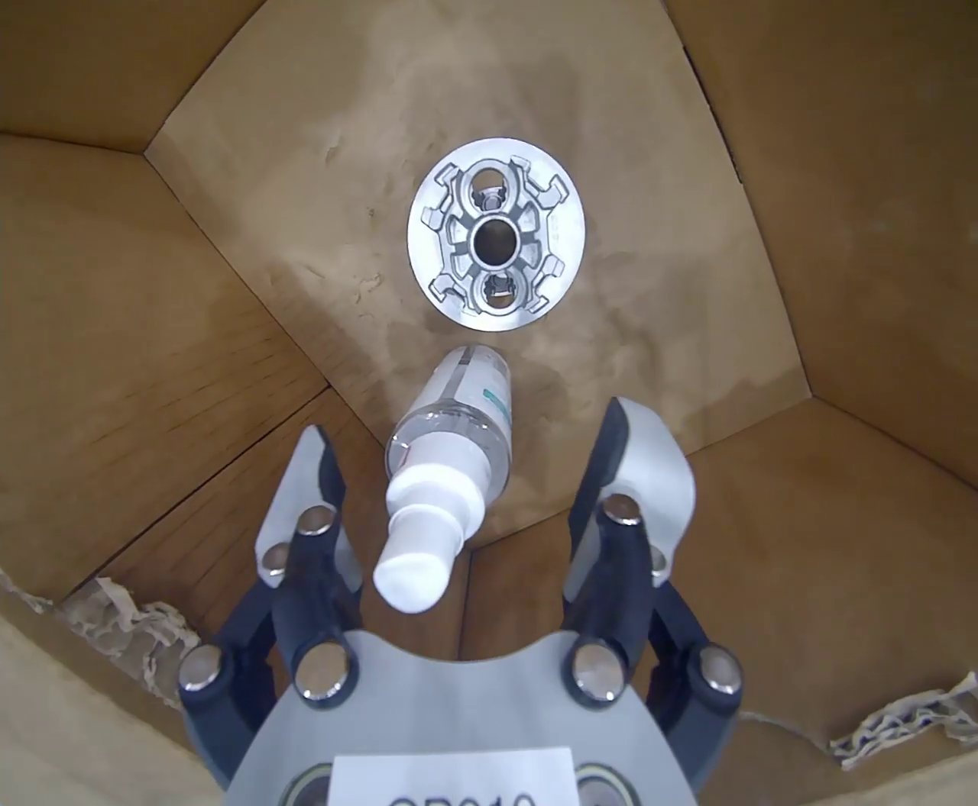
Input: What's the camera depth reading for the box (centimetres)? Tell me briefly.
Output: Estimated at 12.6 cm.
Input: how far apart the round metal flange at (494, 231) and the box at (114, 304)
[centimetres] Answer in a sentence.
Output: It comes to 14.6 cm.
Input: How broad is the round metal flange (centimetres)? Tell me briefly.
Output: 7.8 cm or so.
